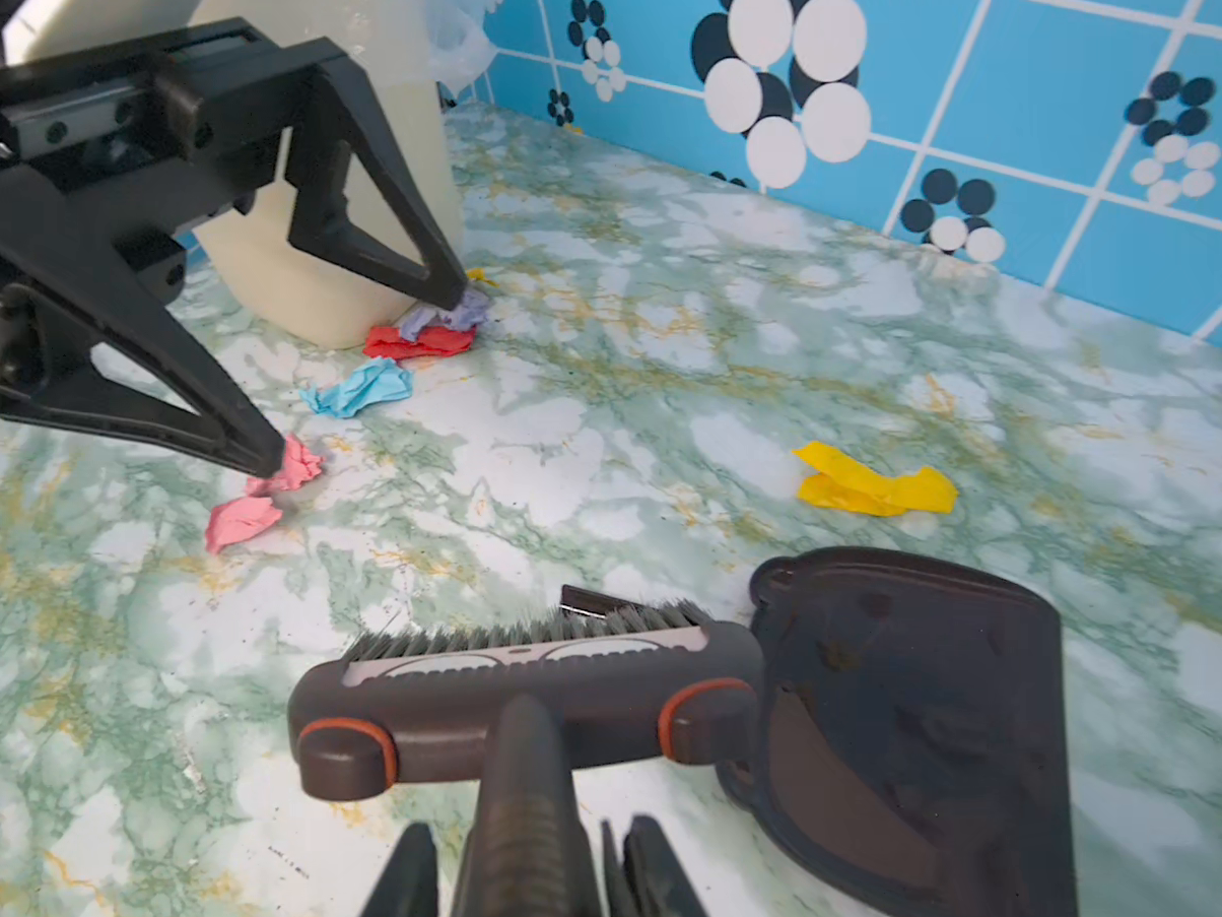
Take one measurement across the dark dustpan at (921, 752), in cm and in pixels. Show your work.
Physical span ≈ 16.7 cm
Opposite edges: (893, 915), (954, 565)
Apparent span = √((954 − 893)² + (915 − 565)²) = 355 px
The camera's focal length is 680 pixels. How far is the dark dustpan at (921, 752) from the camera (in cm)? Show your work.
Depth = focal length × physical span / apparent span = 680 × 16.7 / 355 = 32.0 cm
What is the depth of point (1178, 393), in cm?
41.6
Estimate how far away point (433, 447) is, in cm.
48.7
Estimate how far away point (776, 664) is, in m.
0.35
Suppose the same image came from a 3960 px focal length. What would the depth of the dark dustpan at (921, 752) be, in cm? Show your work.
Depth = focal length × physical span / apparent span = 3960 × 16.7 / 355 = 186.3 cm
